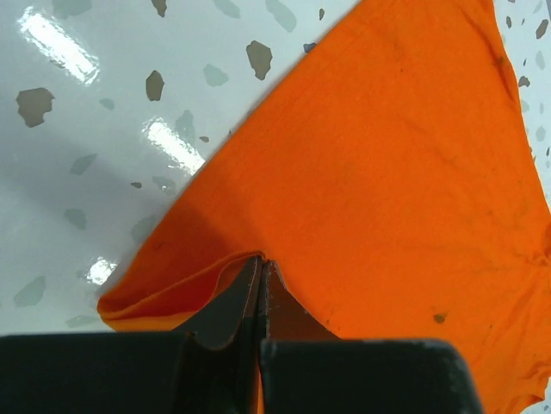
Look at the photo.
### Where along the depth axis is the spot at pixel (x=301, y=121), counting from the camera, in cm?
20.2

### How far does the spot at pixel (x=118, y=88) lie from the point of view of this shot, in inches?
6.1

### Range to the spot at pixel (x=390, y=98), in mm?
232

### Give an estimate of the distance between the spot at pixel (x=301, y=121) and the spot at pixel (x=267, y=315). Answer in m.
0.143

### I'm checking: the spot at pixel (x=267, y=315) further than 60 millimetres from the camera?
Yes.

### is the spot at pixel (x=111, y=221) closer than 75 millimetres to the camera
No.

